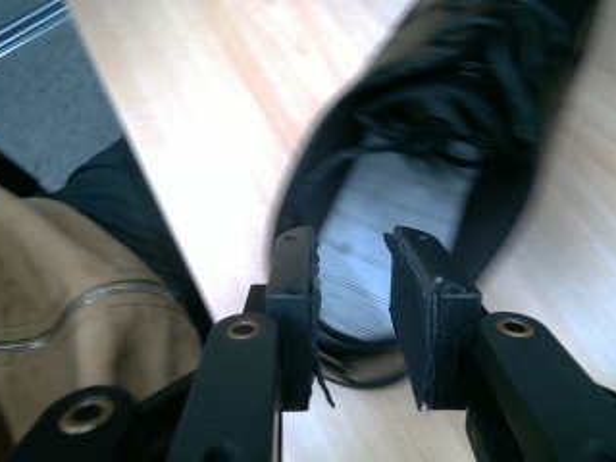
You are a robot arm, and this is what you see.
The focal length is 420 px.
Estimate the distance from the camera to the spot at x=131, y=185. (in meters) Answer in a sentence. From the viewpoint of this photo, the spot at x=131, y=185 is 0.345 metres away.
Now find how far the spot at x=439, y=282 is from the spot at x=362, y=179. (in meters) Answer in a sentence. The distance separating the spot at x=362, y=179 and the spot at x=439, y=282 is roughly 0.163 metres.
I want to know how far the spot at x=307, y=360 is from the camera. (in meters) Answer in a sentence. Along the camera's viewing axis, the spot at x=307, y=360 is 0.076 metres out.
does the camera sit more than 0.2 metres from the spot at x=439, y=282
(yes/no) No
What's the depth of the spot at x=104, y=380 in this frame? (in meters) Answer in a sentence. The depth of the spot at x=104, y=380 is 0.225 metres.
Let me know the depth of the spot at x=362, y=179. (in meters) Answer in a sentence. The spot at x=362, y=179 has a depth from the camera of 0.233 metres.
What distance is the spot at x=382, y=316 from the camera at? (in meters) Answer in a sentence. In this image, the depth of the spot at x=382, y=316 is roughly 0.217 metres.
